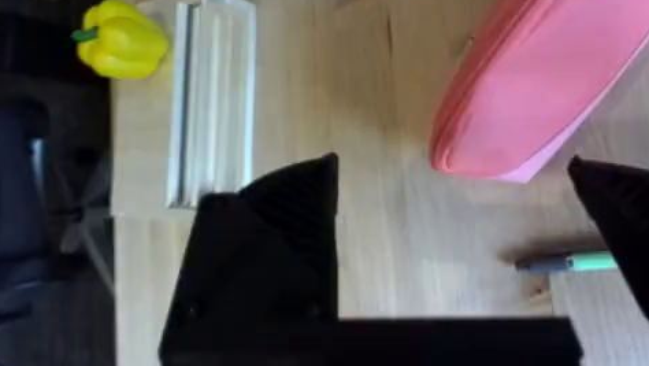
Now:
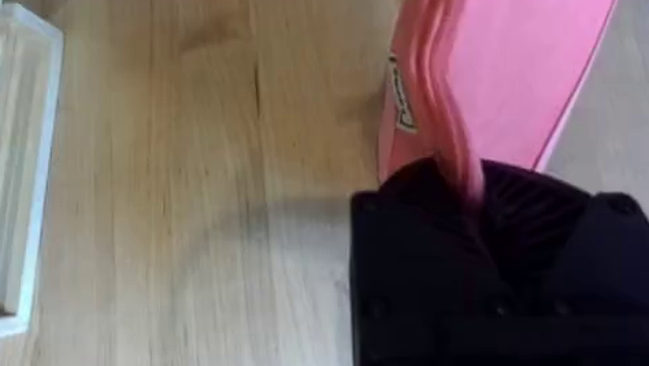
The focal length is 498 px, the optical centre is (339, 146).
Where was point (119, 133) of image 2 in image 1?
[296, 78]
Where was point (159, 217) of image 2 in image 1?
[325, 138]
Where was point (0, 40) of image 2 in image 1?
[218, 18]
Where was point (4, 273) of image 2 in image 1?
[234, 176]
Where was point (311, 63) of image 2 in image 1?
[432, 9]
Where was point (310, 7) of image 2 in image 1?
out of view
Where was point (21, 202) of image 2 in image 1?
[239, 129]
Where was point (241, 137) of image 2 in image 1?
[379, 75]
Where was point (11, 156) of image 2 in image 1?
[231, 99]
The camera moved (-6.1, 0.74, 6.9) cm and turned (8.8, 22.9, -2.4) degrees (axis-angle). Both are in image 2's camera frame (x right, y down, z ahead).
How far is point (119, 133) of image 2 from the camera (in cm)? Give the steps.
Same point in image 1: (296, 78)
Lens distortion: small
With the camera's turn undone = (296, 78) rotated by (-8.8, -22.9, 2.4) degrees = (79, 146)
Disparity in x = 79 - 119 = -40 px
Pixels from centre = 79 - 339 = -260 px
Depth = (focal length * move right - pixels from centre * move ahead) / disparity = (498 * (-6.1) - (-260) * 6.9) / (-40) = (-3037.8 - (-1794)) / (-40) = -1243.8 / (-40) = 31.1 cm
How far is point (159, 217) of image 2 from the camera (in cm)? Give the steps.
Same point in image 1: (325, 138)
Lens distortion: small
With the camera's turn undone = (325, 138) rotated by (-8.8, -22.9, 2.4) degrees = (109, 214)
Disparity in x = 109 - 159 = -50 px
Pixels from centre = 109 - 339 = -230 px
Depth = (focal length * move right - pixels from centre * move ahead) / disparity = (498 * (-6.1) - (-230) * 6.9) / (-50) = (-3037.8 - (-1587)) / (-50) = -1450.8 / (-50) = 29.0 cm
